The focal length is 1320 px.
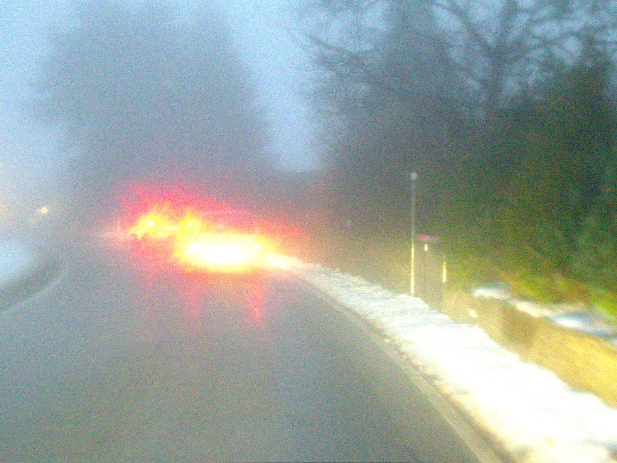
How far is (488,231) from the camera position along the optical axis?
1581cm

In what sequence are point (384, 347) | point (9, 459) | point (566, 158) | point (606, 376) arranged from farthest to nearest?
point (384, 347) → point (566, 158) → point (606, 376) → point (9, 459)

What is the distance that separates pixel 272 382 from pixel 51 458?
11.9 ft

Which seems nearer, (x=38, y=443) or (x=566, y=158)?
(x=38, y=443)

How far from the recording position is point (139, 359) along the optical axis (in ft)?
44.2

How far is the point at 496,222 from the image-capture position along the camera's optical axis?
623 inches

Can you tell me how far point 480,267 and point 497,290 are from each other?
2.41 feet

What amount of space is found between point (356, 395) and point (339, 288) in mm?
14110

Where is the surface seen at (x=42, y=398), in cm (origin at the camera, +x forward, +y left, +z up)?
(1083, 217, -136)

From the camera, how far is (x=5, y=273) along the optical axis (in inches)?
1004

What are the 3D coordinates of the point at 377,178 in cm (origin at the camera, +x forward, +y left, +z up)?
(2642, -138, 104)

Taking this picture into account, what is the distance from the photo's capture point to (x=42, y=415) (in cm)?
989

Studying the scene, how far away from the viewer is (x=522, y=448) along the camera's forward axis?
847cm

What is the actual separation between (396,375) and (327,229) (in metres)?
22.7

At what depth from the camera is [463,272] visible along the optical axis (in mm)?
16155

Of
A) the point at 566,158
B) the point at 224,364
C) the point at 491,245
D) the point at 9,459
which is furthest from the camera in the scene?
the point at 491,245

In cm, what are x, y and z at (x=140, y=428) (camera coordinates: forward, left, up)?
(911, 116, -135)

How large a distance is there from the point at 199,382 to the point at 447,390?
224 centimetres

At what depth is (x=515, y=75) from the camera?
1713 centimetres

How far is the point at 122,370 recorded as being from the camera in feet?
40.9

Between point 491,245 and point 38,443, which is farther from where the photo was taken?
point 491,245

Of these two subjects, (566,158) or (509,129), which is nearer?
(566,158)

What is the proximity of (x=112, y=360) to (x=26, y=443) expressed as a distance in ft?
15.6
